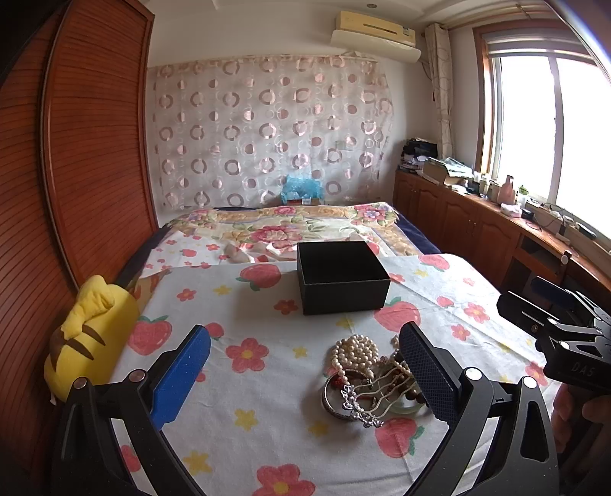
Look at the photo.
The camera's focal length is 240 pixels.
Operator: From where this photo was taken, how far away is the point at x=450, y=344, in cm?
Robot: 27.9 cm or so.
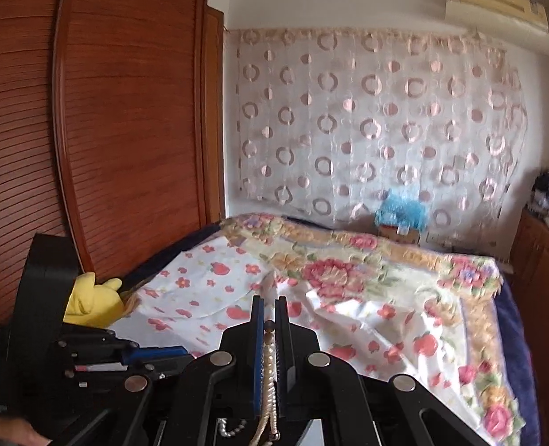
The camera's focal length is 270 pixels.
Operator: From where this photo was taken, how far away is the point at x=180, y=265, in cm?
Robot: 98.7 cm or so.
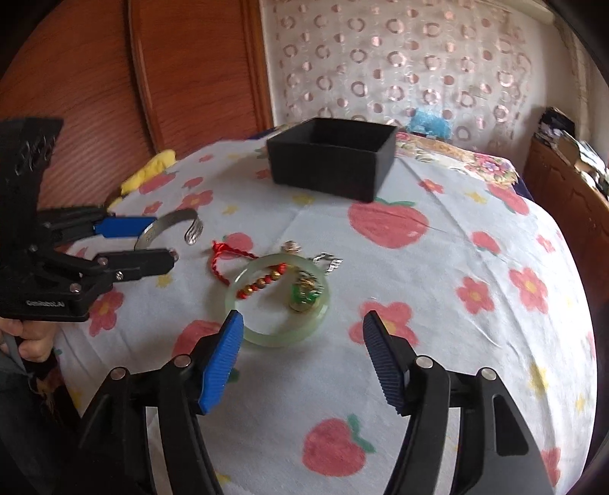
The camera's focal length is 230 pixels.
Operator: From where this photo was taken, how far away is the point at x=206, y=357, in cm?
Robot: 7.7 cm or so.
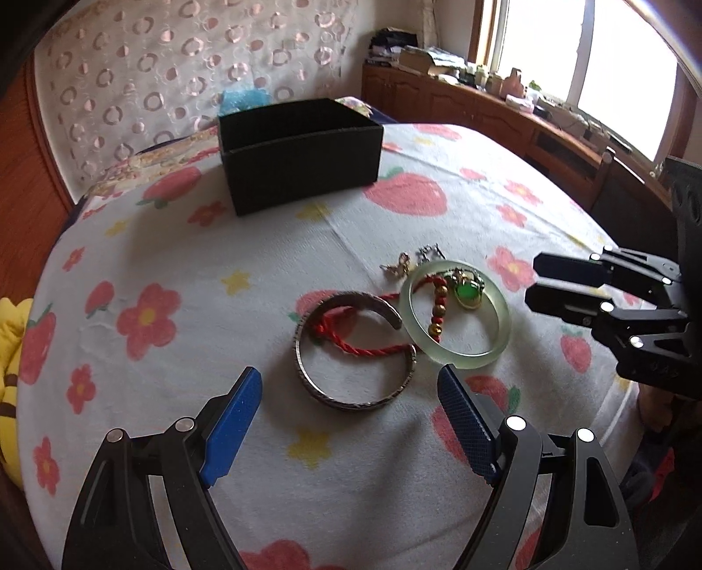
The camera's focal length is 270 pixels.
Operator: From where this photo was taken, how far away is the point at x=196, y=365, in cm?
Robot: 12.4 cm or so.
